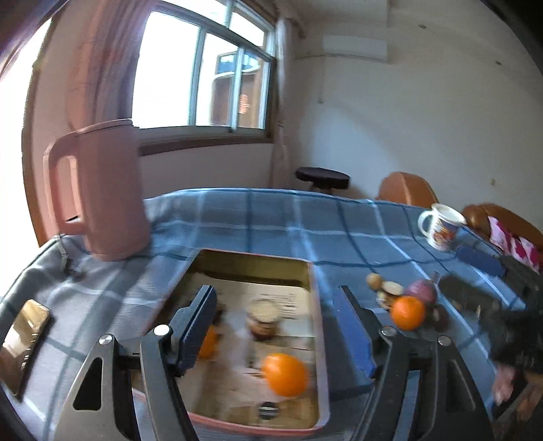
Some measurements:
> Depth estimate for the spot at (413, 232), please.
46.7 centimeters
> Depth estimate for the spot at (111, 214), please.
26.1 centimeters
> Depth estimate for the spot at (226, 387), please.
14.5 centimeters
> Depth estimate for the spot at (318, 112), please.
227.8 centimeters
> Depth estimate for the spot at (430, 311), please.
20.6 centimeters
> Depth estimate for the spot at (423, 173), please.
198.7 centimeters
